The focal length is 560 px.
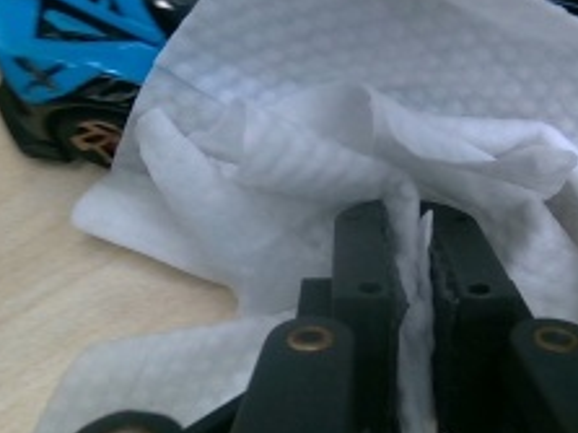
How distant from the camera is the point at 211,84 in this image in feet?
0.28

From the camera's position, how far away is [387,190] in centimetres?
8.4

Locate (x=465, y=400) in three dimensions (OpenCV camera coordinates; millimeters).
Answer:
(22, 22, 67)

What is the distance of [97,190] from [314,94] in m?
0.05

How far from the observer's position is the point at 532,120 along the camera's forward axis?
7.8cm

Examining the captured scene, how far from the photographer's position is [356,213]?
0.273 ft

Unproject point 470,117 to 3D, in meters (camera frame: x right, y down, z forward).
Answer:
(0.027, -0.015, 0.081)

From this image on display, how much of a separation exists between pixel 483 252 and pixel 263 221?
0.03 meters

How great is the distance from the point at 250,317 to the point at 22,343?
4.3 cm

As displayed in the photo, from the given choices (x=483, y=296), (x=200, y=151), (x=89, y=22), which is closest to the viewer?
(x=483, y=296)

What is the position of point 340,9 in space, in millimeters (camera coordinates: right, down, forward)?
(7, -28, 76)

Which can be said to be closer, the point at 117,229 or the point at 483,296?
the point at 483,296

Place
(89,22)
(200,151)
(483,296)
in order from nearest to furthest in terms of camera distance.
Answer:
(483,296)
(200,151)
(89,22)

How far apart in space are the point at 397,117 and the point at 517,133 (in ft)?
0.06

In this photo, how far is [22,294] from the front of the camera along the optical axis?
0.11m

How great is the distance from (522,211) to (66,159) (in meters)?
0.09

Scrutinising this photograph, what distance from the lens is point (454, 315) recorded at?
6.4cm

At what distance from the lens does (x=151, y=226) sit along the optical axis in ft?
0.34

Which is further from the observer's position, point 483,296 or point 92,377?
point 92,377

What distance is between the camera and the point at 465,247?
7.4 centimetres

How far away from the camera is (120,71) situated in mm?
103
